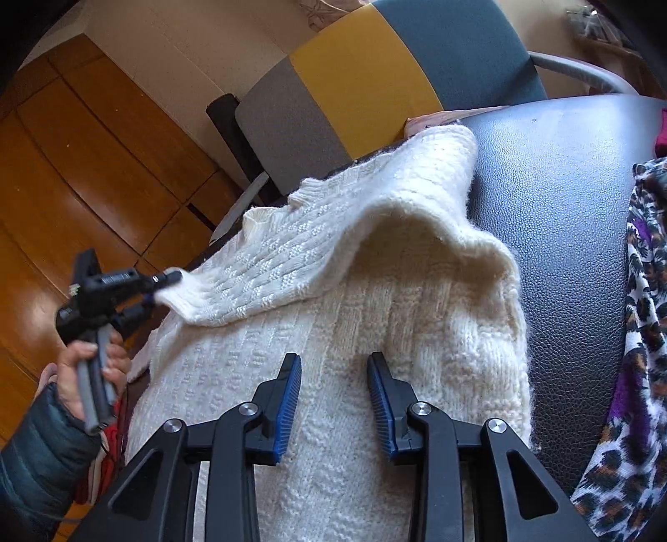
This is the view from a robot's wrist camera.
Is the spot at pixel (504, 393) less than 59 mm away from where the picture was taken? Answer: No
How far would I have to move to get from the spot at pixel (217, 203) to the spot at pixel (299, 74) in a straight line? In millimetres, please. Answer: About 947 mm
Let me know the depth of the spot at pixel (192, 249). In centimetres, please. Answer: About 124.2 cm
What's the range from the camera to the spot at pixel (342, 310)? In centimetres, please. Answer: About 15.6 cm
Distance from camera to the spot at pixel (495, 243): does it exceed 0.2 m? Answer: No
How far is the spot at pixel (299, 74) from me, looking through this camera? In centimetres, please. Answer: About 67.9 cm
